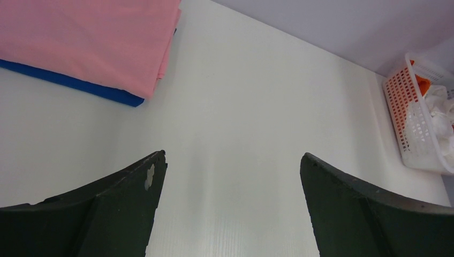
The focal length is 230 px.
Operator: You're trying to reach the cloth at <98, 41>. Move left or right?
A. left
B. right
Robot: A
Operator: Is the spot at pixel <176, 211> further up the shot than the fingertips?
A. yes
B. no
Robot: B
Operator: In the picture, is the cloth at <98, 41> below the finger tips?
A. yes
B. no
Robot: B
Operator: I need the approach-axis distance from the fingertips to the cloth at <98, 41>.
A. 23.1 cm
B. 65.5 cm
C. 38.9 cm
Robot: A
